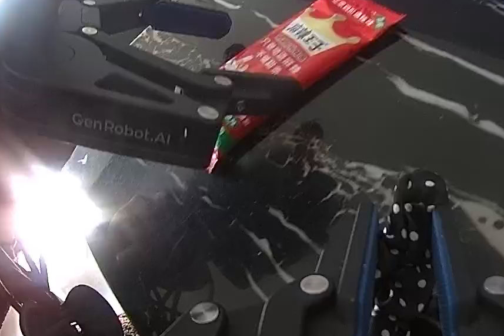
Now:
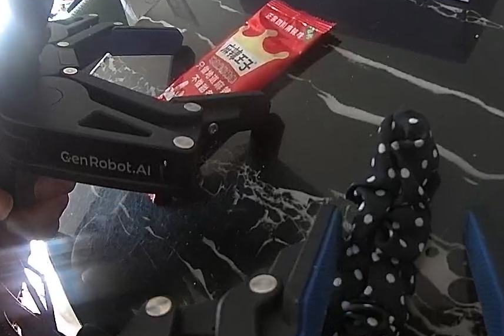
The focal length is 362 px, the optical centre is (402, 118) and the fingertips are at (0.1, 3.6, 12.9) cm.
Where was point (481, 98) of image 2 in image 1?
out of view
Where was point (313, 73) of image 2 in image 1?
[382, 58]
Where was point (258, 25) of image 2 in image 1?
[325, 8]
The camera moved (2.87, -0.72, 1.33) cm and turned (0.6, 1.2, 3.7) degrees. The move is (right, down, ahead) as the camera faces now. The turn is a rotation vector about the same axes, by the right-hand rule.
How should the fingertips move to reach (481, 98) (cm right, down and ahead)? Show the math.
Same point in image 1: out of view, so can't triangulate
Estimated depth ≈ 16.4 cm
Right of the camera = (x - centre x) · depth / focal length = (481 - 402) · 16.4 / 362 = 3.6 cm
Down from the camera = (y - centre y) · depth / focal length = (98 - 118) · 16.4 / 362 = -0.9 cm
From the fingertips = (right, down, depth) - fingertips = (3.6, -0.9, 16.4) - (0.1, 3.6, 12.9) = (3.5, -4.5, 3.5) cm
Would the fingertips close on that exact spot? no
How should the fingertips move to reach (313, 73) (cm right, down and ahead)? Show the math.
Same point in image 1: (382, 58)
Lens distortion: small
Corrected for the turn = (382, 58) rotated by (-0.6, -1.2, -3.7) degrees = (371, 63)
Shift in x = 371 - 313 = 58 px
Pixels from centre = 371 - 402 = -31 px
Depth = (focal length · move right - pixels from centre · move ahead) / shift = (362 · 2.87 - (-31) · 1.33) / 58 = (1038.94 - (-41.23)) / 58 = 1080.17 / 58 = 18.6 cm
Right of the camera ≈ -4.7 cm
Down from the camera ≈ -2.4 cm
From the fingertips = (right, down, depth) - fingertips = (-4.7, -2.4, 18.6) - (0.1, 3.6, 12.9) = (-4.8, -6.0, 5.7) cm
Would the fingertips close on that exact spot? no
